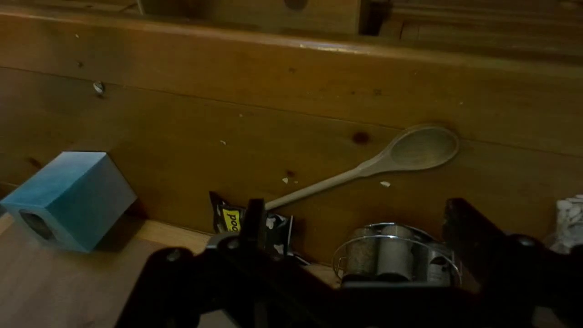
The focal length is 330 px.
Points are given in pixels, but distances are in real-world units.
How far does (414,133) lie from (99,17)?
39.4 cm

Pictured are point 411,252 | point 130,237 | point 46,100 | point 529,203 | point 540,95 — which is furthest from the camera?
point 130,237

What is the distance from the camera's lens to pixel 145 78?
0.435m

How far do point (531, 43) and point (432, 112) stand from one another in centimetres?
24.3

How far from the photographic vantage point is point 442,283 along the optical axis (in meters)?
0.393

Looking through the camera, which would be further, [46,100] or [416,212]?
[46,100]

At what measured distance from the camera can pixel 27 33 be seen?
1.471 feet

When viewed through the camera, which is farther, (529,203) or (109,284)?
(109,284)

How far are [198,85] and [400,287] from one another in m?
0.379

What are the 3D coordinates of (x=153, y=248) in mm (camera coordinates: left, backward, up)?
(261, -625, -156)

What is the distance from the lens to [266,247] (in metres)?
0.503

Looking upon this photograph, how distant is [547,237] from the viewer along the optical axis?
1.298 feet

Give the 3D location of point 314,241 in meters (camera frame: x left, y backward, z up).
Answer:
(-0.035, -0.556, -0.126)

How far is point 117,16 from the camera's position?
1.319ft

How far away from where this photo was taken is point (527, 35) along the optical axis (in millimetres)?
478

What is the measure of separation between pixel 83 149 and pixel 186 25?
1.134 ft

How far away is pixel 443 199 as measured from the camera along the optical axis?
0.413 m
